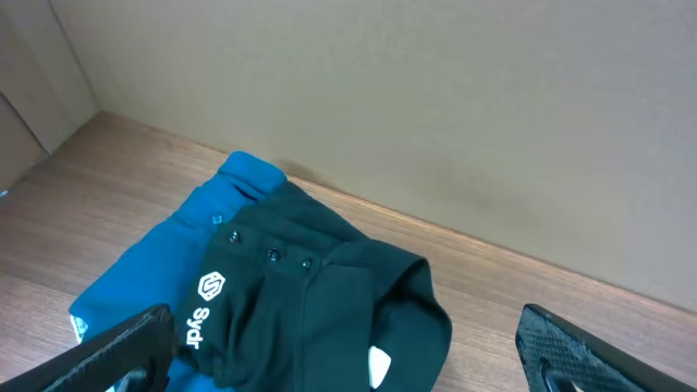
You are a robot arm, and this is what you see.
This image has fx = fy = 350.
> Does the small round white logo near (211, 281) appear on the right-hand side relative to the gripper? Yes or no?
no
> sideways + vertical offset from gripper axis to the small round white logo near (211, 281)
115 mm to the left / 123 mm down
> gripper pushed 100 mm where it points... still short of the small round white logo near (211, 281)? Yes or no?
yes
